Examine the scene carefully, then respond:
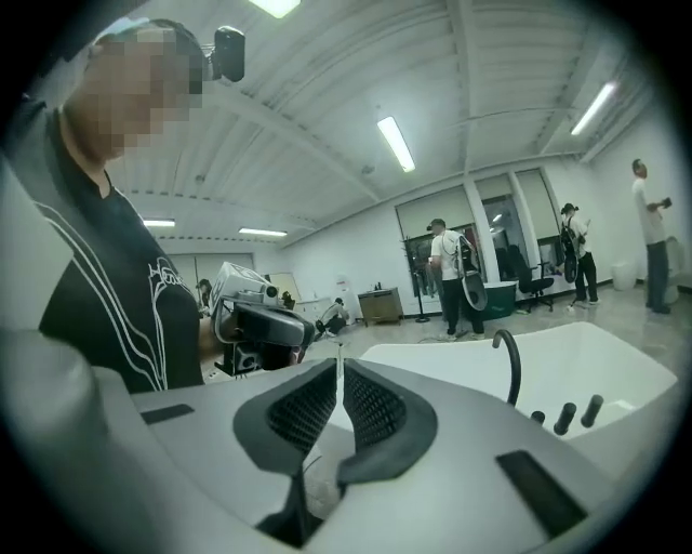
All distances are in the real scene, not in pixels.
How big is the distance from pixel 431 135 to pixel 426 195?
1.338 metres

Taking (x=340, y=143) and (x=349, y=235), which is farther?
(x=349, y=235)

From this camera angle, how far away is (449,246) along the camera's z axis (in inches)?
71.07

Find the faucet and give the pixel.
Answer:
(516, 367)

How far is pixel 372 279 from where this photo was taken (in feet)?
11.850

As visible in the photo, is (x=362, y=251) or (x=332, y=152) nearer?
(x=332, y=152)

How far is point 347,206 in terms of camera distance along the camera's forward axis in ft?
11.416

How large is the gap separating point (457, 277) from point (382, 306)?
5.535 ft

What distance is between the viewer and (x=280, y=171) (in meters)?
1.951

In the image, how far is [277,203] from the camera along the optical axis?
9.105ft

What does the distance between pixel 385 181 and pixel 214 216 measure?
3274mm

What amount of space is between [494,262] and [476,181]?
5.161 feet

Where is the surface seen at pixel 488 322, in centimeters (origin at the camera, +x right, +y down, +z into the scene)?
(213.8, 65.8, 192.7)

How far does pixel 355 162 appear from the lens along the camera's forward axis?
2.087 metres

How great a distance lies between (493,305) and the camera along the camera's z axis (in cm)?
194.6

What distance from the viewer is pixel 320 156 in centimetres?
165.3

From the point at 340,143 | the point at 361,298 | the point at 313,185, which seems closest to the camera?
the point at 340,143

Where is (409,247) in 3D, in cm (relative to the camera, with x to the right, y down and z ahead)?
(131.8, -64.2, 316.8)
